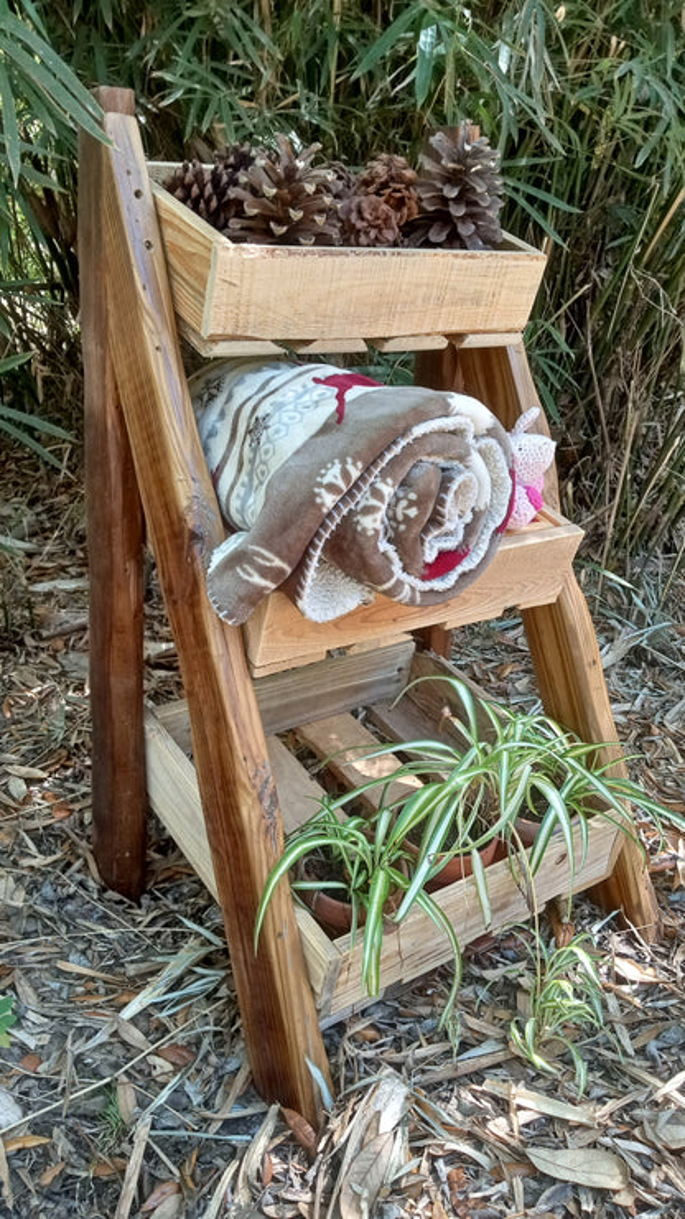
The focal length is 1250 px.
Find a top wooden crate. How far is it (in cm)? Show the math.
Position in the image: (336, 285)
Edge pixels: (168, 269), (534, 298)
Apparent size = sqrt((534 - 168)^2 + (298 - 269)^2) = 367 px
Real size: about 30.1 cm
Depth = focal length * real size / apparent size = 1250 * 30.1 / 367 = 102.5 cm
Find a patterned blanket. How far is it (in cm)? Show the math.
Position in the image: (349, 488)
Edge pixels: (211, 468), (534, 511)
Apparent size = sqrt((534 - 211)^2 + (511 - 468)^2) = 326 px
Real size: about 25.4 cm
Depth = focal length * real size / apparent size = 1250 * 25.4 / 326 = 97.4 cm
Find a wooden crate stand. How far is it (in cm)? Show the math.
Position in the image: (211, 649)
Edge pixels: (129, 98), (310, 1119)
Apparent size = sqrt((310 - 129)^2 + (1119 - 98)^2) = 1037 px
Real size: about 91.0 cm
Depth = focal length * real size / apparent size = 1250 * 91.0 / 1037 = 109.7 cm
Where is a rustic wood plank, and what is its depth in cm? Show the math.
Position in the image: (200, 633)
Edge pixels: (109, 114), (315, 1119)
Apparent size = sqrt((315 - 109)^2 + (1119 - 114)^2) = 1026 px
Real size: about 87.3 cm
Depth = focal length * real size / apparent size = 1250 * 87.3 / 1026 = 106.4 cm
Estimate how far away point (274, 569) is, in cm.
94.6
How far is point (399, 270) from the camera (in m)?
1.041
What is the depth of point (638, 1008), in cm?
130.1
